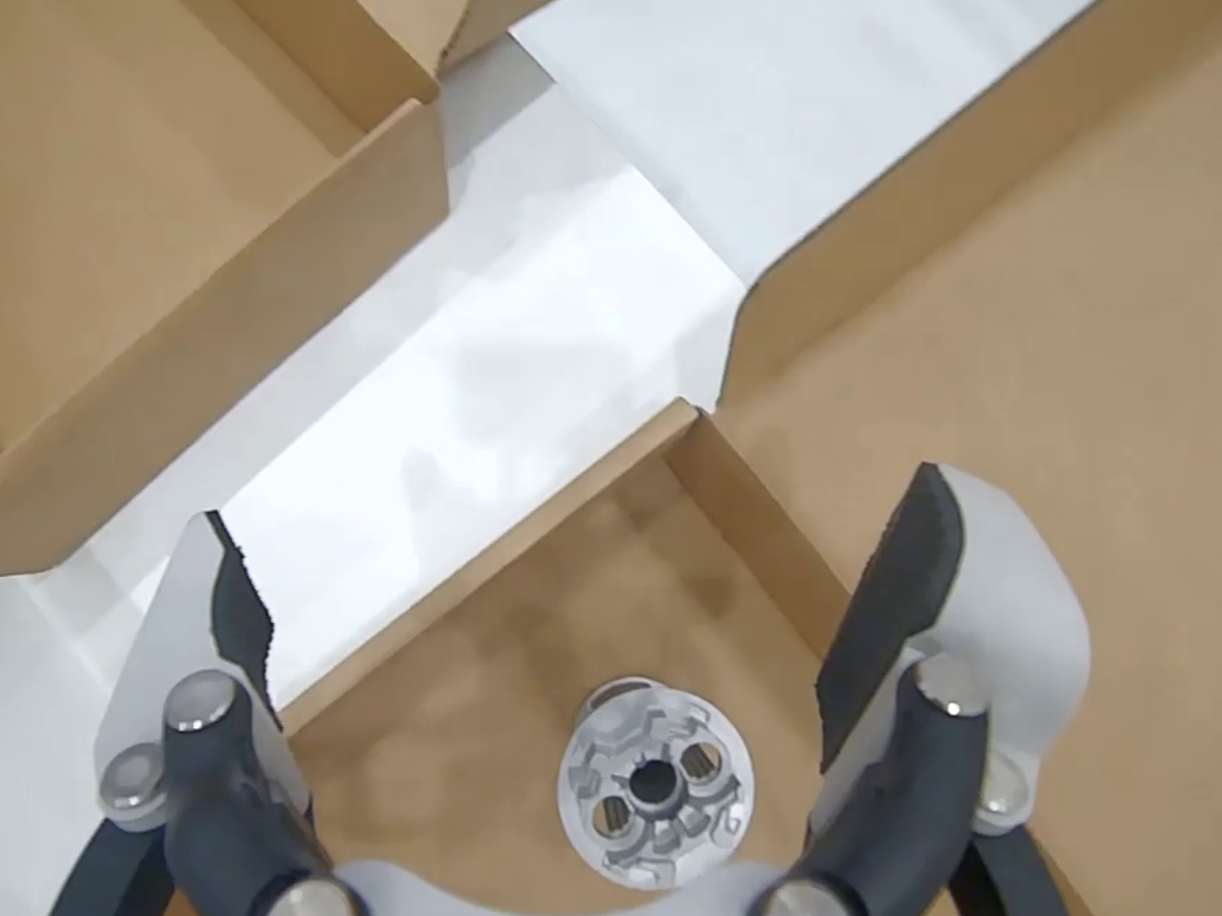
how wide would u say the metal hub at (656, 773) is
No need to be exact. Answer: Roughly 2 in.
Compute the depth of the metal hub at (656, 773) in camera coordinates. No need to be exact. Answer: Roughly 8 in.
